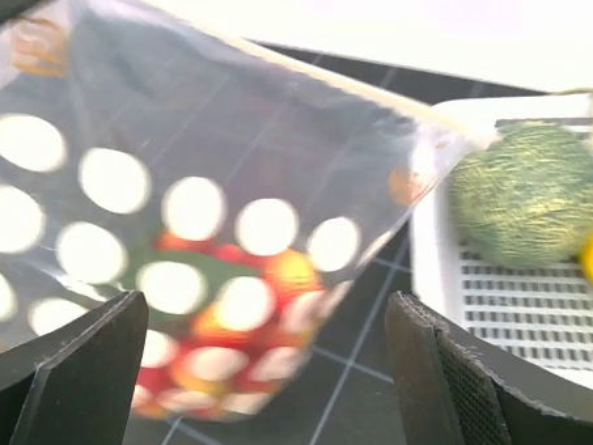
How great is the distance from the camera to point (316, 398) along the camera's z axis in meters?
0.41

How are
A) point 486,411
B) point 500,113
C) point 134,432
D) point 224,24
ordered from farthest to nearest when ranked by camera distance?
point 224,24, point 500,113, point 134,432, point 486,411

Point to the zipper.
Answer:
(284,59)

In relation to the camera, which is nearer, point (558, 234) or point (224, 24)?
point (558, 234)

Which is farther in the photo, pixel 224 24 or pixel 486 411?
pixel 224 24

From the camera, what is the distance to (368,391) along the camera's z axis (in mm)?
413

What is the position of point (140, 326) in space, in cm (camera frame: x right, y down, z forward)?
(-4.4, 2.9, 14.2)

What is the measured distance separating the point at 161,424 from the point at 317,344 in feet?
0.48

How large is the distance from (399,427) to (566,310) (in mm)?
173

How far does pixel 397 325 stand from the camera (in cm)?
14.1

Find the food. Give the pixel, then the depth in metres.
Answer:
(225,321), 0.269 metres

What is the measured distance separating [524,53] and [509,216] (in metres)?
0.32

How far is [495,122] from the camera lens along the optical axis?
18.02 inches

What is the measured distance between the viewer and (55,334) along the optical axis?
0.354ft

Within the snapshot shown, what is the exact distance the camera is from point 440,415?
0.10 m

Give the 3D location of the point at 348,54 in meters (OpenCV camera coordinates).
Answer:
(0.070, -0.226, 0.706)

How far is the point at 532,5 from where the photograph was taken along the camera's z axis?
0.58 meters

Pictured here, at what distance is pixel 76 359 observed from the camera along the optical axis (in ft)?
0.32

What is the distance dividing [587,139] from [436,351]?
408mm
